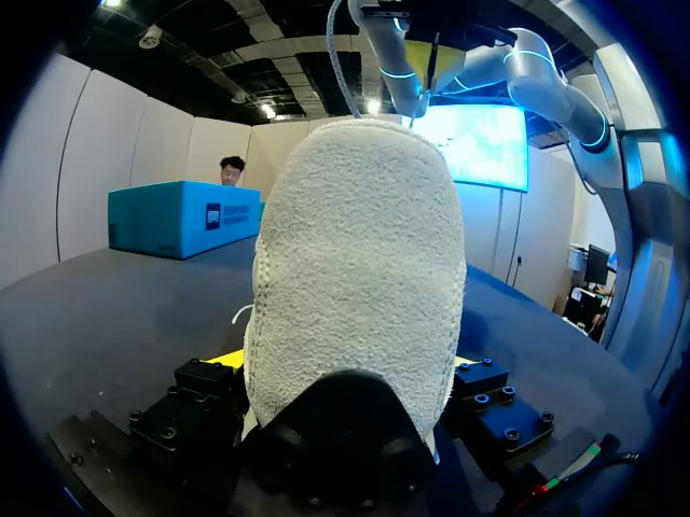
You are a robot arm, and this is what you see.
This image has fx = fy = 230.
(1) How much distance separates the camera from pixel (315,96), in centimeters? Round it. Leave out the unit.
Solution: 371
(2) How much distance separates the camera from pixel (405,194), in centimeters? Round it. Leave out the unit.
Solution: 6
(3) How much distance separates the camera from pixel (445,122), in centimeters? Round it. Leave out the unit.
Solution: 139
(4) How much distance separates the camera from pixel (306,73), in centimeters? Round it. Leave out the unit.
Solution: 300
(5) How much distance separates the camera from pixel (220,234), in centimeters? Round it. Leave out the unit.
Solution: 46
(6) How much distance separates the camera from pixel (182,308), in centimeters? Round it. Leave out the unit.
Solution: 18
